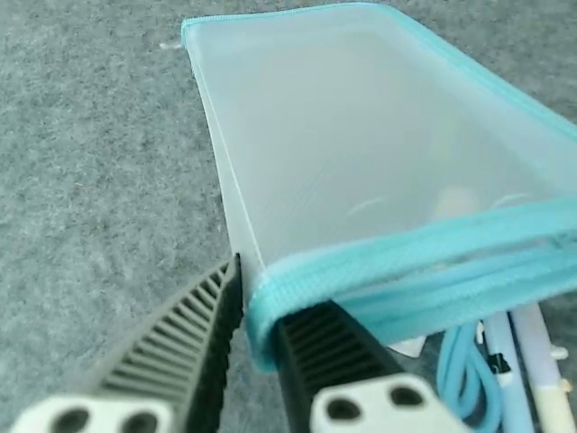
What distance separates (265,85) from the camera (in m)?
0.201

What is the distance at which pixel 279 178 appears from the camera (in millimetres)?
167

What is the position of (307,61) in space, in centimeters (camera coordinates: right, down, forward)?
(1.3, -7.7, 21.0)

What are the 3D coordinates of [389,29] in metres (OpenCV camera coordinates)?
(0.058, -0.099, 0.223)

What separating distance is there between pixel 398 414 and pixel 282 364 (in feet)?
0.106

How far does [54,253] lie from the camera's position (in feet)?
0.585

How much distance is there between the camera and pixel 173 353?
8.6 centimetres

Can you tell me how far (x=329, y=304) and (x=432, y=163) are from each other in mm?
96

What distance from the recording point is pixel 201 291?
0.108 metres

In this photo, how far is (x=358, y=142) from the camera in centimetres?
17.9

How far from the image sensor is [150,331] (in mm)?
93

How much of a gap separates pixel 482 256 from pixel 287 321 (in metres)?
0.064

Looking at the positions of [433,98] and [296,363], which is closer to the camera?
[296,363]

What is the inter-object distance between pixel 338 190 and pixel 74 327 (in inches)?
4.73

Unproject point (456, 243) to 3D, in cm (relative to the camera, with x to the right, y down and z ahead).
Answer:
(4.7, 0.8, 11.1)

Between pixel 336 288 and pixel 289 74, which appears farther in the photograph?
pixel 289 74

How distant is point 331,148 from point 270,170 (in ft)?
0.096

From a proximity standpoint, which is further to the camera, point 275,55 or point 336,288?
point 275,55

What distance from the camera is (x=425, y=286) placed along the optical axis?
0.122 metres

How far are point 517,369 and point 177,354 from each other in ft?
0.441

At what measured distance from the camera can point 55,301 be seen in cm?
17.0
